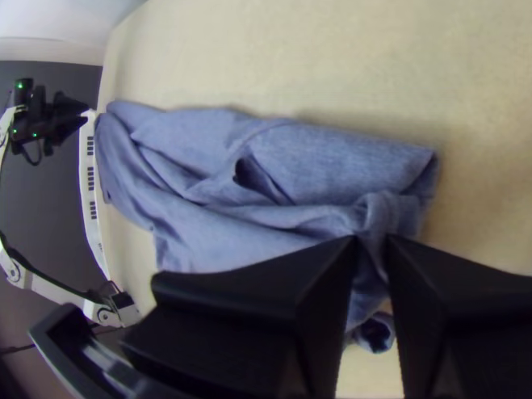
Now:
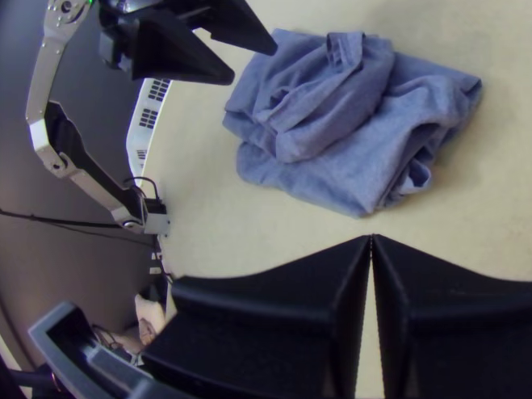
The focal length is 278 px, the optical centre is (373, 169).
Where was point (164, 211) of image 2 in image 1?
[131, 301]
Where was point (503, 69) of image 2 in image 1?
[304, 82]
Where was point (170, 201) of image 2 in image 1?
[134, 293]
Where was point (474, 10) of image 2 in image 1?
[265, 14]
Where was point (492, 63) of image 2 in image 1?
[291, 78]
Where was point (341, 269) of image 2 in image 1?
on the gripper
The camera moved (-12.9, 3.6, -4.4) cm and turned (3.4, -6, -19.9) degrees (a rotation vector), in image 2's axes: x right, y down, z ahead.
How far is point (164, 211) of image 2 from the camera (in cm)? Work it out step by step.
In image 1: (131, 301)
Lens distortion: too large to triangulate
Depth ≈ 50.2 cm
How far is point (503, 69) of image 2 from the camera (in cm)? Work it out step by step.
In image 1: (304, 82)
Lens distortion: too large to triangulate
Depth ≈ 22.9 cm
